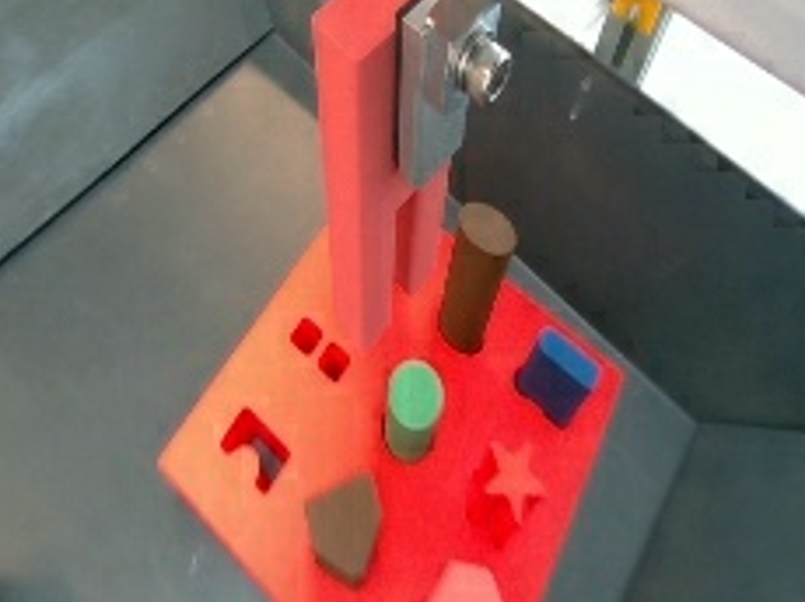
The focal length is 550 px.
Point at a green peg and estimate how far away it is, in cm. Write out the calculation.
Location: (414, 407)
Endpoints: (386, 413), (442, 413)
Span in the image = 442 - 386 = 56 px
Physical span ≈ 3.3 cm
Distance from the camera = focal length × physical span / span in the image = 550 × 3.3 / 56 = 32.4 cm
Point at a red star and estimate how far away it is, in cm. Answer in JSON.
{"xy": [512, 481], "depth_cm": 30.6}
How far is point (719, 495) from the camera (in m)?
0.375
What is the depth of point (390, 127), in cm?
13.5
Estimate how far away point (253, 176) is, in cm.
51.7
